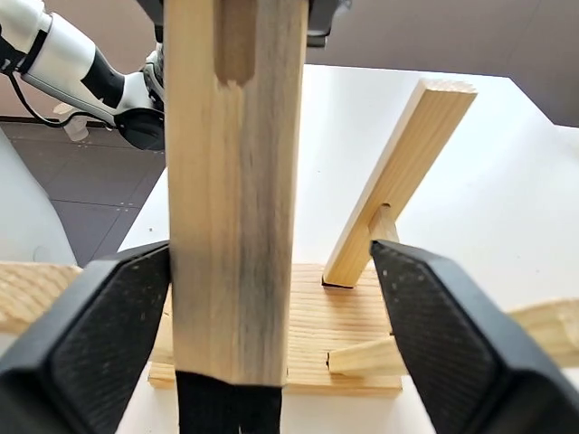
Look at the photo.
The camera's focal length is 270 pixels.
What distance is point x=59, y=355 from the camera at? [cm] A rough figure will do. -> 5cm
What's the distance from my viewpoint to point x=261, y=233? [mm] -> 85mm
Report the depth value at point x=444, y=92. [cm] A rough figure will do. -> 18cm
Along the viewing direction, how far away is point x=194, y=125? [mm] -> 85mm
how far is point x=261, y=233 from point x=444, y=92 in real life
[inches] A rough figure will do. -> 7in
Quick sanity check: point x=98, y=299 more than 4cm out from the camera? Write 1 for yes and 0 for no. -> 1
